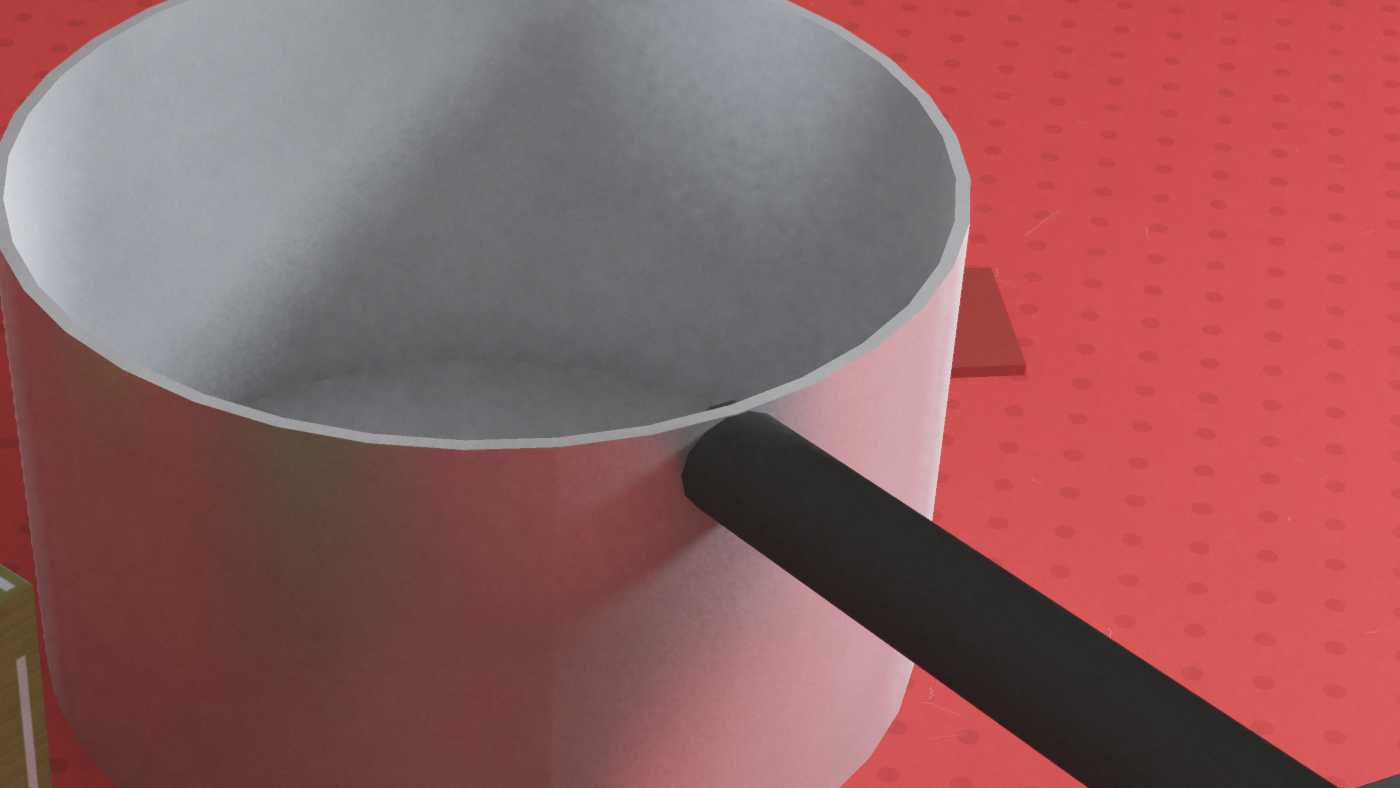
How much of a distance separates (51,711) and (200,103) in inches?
5.57

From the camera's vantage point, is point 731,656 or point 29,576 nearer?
point 731,656

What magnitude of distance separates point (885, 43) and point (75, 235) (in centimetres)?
31.7

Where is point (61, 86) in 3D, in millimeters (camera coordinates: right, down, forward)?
(-136, -65, 725)

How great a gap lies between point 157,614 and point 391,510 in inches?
2.64

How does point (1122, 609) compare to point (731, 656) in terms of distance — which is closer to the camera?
point (731, 656)

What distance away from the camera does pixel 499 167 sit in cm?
81.0

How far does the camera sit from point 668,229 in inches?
31.84

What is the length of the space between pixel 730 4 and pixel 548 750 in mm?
194

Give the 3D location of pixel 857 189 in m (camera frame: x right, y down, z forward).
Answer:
(0.035, -0.046, 0.762)

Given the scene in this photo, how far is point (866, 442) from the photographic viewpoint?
0.662 m

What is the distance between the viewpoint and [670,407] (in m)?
0.825

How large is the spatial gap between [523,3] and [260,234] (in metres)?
0.082

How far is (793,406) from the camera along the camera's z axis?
63.8 cm

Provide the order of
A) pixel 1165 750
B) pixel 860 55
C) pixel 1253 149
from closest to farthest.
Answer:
pixel 1165 750 → pixel 860 55 → pixel 1253 149

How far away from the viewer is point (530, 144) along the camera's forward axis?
80.6 centimetres

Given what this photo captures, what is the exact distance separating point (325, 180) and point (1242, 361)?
0.236 meters

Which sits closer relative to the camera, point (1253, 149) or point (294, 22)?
point (294, 22)

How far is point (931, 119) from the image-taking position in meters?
0.722

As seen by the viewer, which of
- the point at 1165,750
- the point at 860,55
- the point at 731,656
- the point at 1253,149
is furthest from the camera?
the point at 1253,149

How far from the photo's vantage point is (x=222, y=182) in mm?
784

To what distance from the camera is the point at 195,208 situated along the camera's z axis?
2.561 ft

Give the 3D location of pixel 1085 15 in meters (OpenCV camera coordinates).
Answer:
(0.114, -0.112, 1.007)
